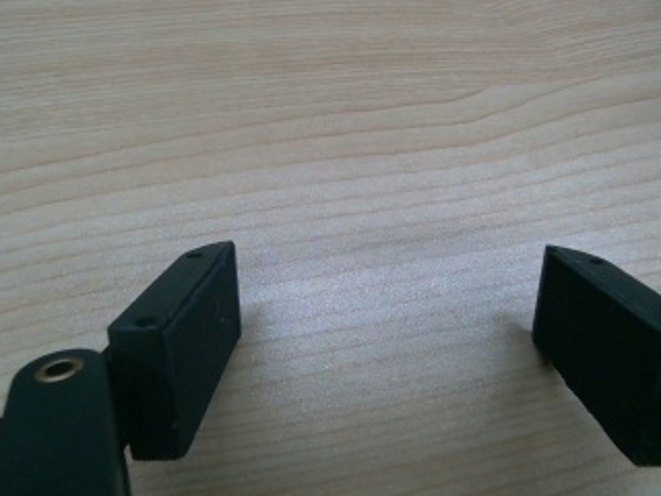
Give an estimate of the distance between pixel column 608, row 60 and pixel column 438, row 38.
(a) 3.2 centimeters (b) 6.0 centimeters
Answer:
(b)
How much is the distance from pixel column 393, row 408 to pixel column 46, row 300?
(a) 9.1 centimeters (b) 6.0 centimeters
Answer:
(a)
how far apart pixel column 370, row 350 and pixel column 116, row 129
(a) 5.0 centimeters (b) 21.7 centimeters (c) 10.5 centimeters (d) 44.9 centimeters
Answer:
(c)
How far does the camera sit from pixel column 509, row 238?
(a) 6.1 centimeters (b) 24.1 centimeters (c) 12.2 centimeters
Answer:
(c)
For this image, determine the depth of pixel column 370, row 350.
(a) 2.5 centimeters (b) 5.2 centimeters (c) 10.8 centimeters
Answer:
(c)
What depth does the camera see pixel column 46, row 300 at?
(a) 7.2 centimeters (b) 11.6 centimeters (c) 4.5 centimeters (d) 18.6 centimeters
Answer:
(b)
